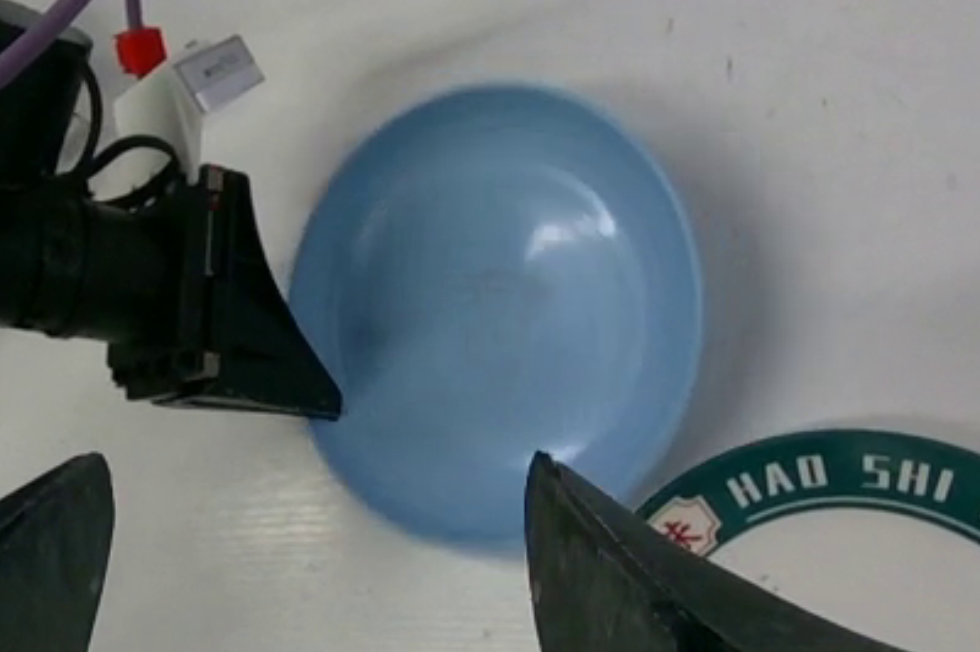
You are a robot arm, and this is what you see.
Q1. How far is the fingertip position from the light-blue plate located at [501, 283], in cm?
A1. 30.7

